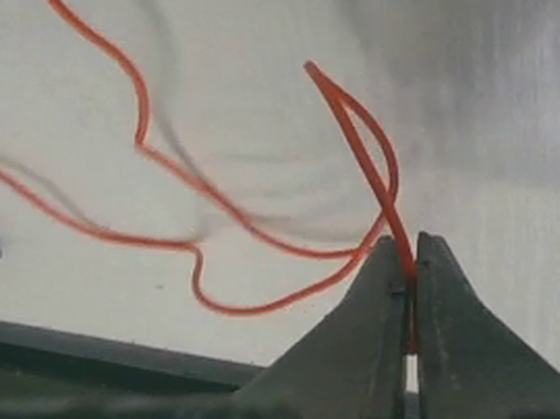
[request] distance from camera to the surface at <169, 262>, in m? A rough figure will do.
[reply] 0.24 meters
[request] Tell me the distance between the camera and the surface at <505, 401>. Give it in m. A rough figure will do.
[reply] 0.07 meters
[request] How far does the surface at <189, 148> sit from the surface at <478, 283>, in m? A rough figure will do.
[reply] 0.08 meters
